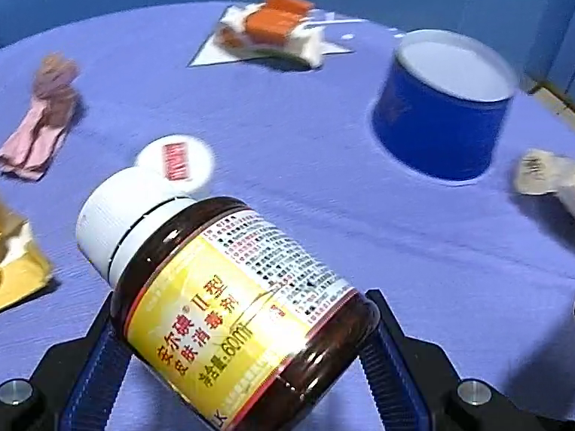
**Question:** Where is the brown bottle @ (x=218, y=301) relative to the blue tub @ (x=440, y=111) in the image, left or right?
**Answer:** Left.

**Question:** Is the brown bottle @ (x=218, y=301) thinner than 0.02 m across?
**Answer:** No.

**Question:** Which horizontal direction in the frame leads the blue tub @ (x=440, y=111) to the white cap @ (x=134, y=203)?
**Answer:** Left.

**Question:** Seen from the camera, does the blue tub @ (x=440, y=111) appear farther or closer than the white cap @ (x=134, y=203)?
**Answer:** Farther.

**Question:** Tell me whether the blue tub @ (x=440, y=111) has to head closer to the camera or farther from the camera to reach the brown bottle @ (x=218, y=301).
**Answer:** Closer.

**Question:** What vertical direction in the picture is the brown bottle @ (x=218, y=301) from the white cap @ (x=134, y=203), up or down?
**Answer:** Down.

